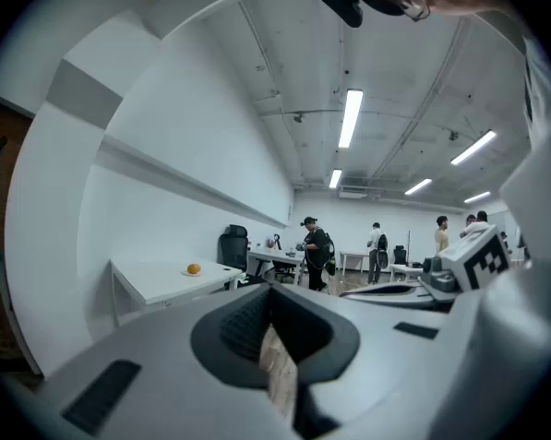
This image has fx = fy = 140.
Taking depth into account, the ceiling strip lights seen at column 351, row 118 and the point at column 228, row 206 are 2.14 m apart.
Looking through the camera, the ceiling strip lights seen at column 351, row 118 is about 1.57 m away.
Seen from the camera, the point at column 308, row 252 lies at a depth of 2.40 m.
From the lens, the point at column 285, row 109 is about 1.96 m away.
Between the point at column 315, row 207 and the point at column 285, row 109, the distance is 3.79 m.
Seen from the camera, of the point at column 236, row 184 and the point at column 315, row 207 the further one is the point at column 315, row 207.
From the viewpoint of this photo, the point at column 366, row 210 is 4.74 m away.
